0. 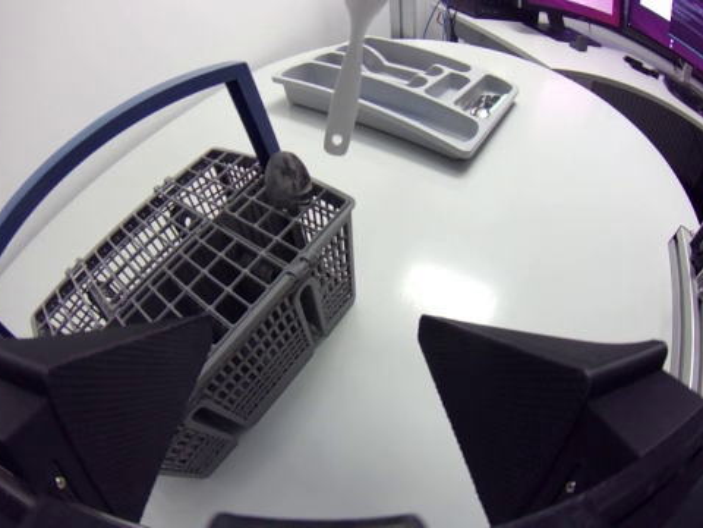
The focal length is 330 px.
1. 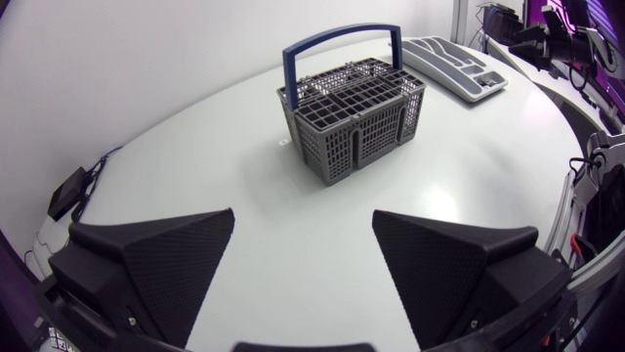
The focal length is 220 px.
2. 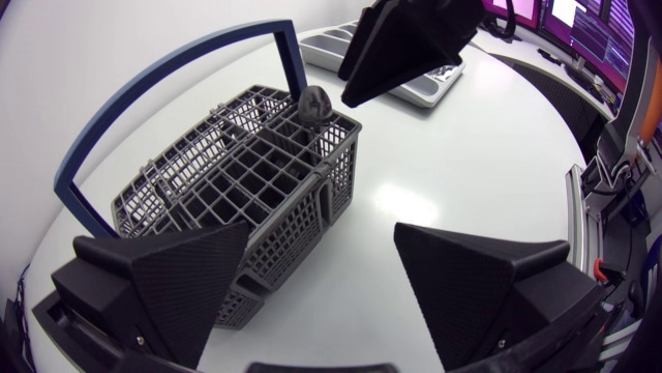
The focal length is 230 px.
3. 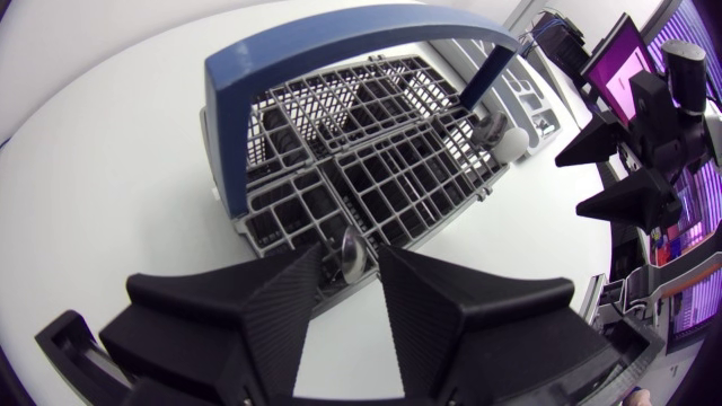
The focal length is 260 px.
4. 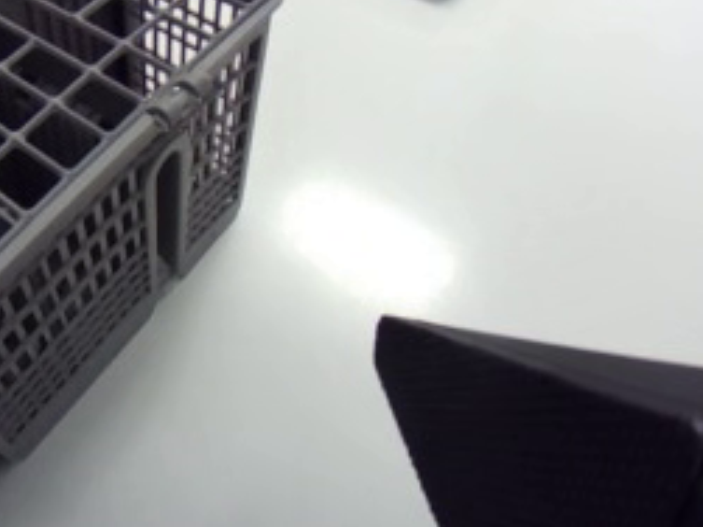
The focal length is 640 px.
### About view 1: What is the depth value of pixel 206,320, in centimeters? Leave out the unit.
23.1

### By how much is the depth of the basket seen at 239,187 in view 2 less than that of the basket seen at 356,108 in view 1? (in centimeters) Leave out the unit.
13.8

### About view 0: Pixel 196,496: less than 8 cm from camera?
Nope

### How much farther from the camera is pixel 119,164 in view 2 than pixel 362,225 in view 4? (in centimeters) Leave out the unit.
7.6

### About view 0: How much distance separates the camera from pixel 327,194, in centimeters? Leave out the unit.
21.2

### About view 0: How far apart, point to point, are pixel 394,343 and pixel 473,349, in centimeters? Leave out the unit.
19.6

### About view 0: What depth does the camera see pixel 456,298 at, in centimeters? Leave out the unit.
29.7

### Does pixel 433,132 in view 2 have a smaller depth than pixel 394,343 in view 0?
Nope

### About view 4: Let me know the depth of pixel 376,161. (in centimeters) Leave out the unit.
31.4

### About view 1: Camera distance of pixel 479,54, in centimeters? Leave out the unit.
67.9

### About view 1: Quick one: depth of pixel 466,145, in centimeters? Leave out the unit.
36.5

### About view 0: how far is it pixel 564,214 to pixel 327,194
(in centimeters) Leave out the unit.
31.5

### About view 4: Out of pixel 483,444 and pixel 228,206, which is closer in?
pixel 483,444

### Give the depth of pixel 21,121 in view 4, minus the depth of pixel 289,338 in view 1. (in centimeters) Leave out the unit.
-6.0

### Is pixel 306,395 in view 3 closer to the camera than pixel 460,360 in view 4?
Nope

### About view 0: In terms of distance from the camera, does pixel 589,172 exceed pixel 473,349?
Yep

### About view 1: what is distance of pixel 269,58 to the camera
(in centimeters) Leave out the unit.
70.1

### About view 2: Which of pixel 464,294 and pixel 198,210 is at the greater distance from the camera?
pixel 198,210

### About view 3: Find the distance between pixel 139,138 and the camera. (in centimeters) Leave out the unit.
28.1

